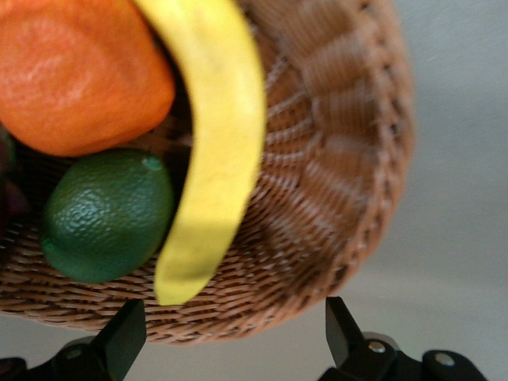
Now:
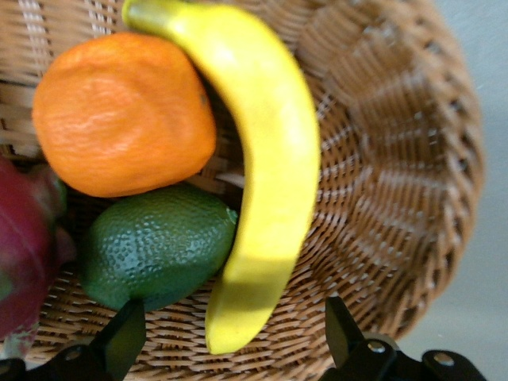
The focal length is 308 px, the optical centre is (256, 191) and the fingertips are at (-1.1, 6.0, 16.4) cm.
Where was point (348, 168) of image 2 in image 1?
[299, 132]
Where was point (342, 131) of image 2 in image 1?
[294, 95]
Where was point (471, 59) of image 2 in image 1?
[425, 29]
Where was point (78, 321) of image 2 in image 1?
[27, 271]
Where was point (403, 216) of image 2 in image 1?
[344, 180]
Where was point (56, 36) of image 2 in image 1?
out of view
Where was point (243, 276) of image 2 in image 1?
[187, 232]
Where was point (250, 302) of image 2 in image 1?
[194, 257]
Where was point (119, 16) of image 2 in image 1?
out of view
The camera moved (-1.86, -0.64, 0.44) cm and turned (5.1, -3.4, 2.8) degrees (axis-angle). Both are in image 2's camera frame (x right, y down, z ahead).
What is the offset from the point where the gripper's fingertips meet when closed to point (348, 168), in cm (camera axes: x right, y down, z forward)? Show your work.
Same point in image 1: (299, 132)
Lens distortion: small
Without the rotation = (299, 132) rotated by (-5.1, 3.4, -2.8) degrees = (315, 157)
Disparity in x = 315 − 348 = -33 px
Pixels from centre = 315 − 256 = 59 px
Depth = (focal length × move right − pixels from centre × move ahead) ÷ disparity = (308 × (-1.86) − 59 × 0.44) ÷ (-33) = (-572.88 − 25.96) ÷ (-33) = -598.84 ÷ (-33) = 18.1 cm
Right of the camera = (x − centre x) × depth ÷ focal length = (348 − 256) × 18.1 ÷ 308 = 5.4 cm
Down from the camera = (y − centre y) × depth ÷ focal length = (168 − 191) × 18.1 ÷ 308 = -1.4 cm
From the fingertips = (right, down, depth) − fingertips = (5.4, -1.4, 18.1) − (-1.1, 6.0, 16.4) = (6.5, -7.4, 1.7) cm
Between the fingers? no
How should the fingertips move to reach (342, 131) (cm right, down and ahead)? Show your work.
Same point in image 1: (294, 95)
Lens distortion: small
Without the rotation = (294, 95) rotated by (-5.1, 3.4, -2.8) degrees = (308, 122)
Disparity in x = 308 − 342 = -34 px
Pixels from centre = 308 − 256 = 52 px
Depth = (focal length × move right − pixels from centre × move ahead) ÷ disparity = (308 × (-1.86) − 52 × 0.44) ÷ (-34) = (-572.88 − 22.88) ÷ (-34) = -595.76 ÷ (-34) = 17.5 cm
Right of the camera = (x − centre x) × depth ÷ focal length = (342 − 256) × 17.5 ÷ 308 = 4.9 cm
Down from the camera = (y − centre y) × depth ÷ focal length = (131 − 191) × 17.5 ÷ 308 = -3.4 cm
From the fingertips = (right, down, depth) − fingertips = (4.9, -3.4, 17.5) − (-1.1, 6.0, 16.4) = (6.0, -9.4, 1.1) cm
Between the fingers? no
